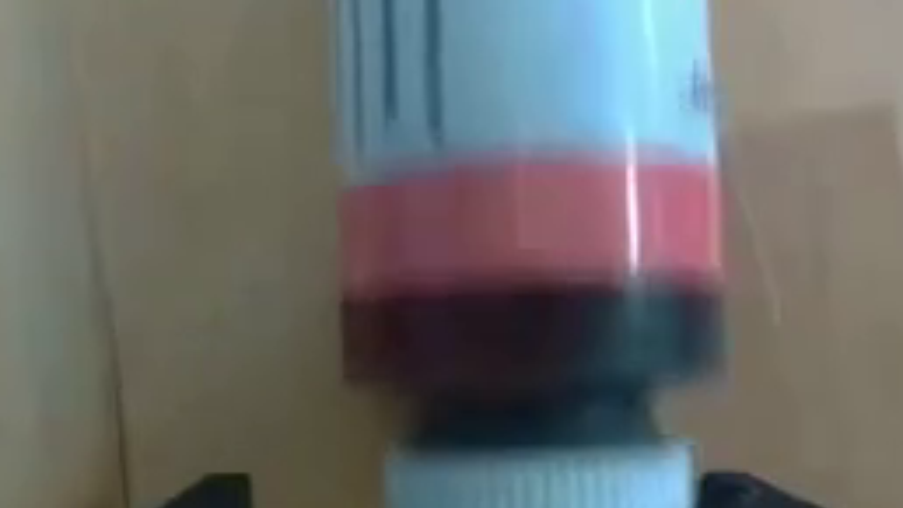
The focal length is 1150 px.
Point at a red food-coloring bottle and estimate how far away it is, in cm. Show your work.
Position in the image: (526, 103)
Opposite edges: (342, 306), (720, 300)
Apparent size = √((720 − 342)² + (306 − 300)²) = 378 px
Real size ≈ 3.2 cm
Distance from the camera = focal length × real size ÷ apparent size = 1150 × 3.2 ÷ 378 = 9.7 cm
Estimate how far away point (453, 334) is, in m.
0.094
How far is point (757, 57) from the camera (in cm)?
12.3
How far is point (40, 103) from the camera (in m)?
0.120
